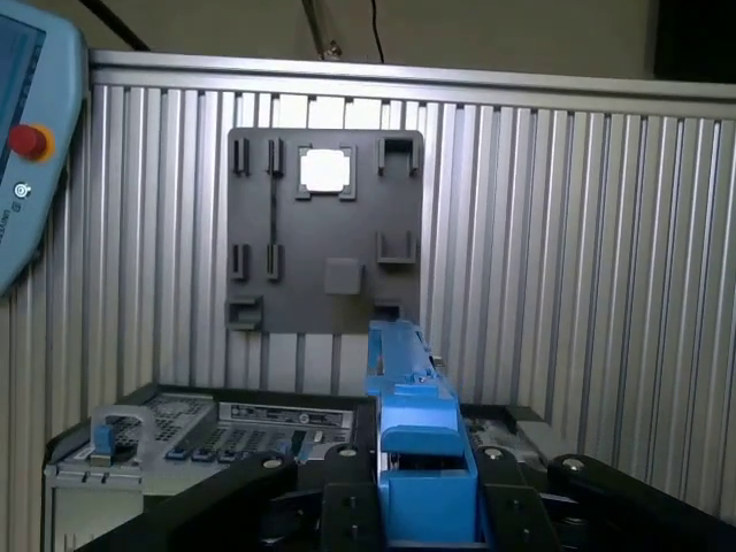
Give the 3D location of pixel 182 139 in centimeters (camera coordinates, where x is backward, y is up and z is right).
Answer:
(-48.7, 15.3, -19.9)

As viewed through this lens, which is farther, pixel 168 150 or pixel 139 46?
pixel 139 46

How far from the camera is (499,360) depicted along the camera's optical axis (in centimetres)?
49.9

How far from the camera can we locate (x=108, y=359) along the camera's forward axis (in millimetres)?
490

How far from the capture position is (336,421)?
47.7cm

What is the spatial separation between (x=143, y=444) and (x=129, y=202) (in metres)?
0.263

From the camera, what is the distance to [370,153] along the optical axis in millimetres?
482

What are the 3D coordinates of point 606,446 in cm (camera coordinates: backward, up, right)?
(-50.5, -18.4, 26.8)

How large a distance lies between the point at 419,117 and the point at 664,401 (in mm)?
416

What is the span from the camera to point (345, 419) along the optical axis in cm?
47.7

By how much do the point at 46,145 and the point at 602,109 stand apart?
0.581 m

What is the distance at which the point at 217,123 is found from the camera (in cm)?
48.7

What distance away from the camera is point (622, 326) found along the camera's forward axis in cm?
49.9

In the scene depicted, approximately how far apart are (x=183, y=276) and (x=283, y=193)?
140mm

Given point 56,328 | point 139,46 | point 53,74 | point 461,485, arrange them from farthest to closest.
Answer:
1. point 139,46
2. point 56,328
3. point 53,74
4. point 461,485

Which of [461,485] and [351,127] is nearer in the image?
[461,485]

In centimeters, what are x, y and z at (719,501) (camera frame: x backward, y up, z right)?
(-51.0, -24.8, 39.8)

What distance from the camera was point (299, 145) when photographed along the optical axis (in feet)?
1.559

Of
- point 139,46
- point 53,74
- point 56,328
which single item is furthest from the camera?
point 139,46

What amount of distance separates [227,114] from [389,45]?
955mm

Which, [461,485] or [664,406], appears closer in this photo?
[461,485]

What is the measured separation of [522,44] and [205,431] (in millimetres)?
1339

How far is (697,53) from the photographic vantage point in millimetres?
1245
